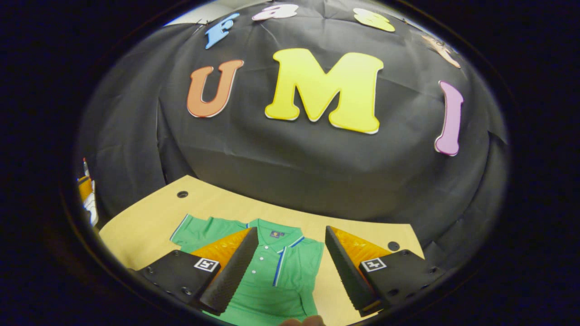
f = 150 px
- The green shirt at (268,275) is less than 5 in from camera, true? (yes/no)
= no
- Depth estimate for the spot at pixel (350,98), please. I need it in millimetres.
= 354
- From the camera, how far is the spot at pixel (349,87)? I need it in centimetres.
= 34
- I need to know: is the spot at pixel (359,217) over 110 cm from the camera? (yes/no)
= no
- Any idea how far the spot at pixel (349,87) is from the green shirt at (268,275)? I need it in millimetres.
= 613
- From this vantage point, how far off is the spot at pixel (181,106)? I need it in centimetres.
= 51
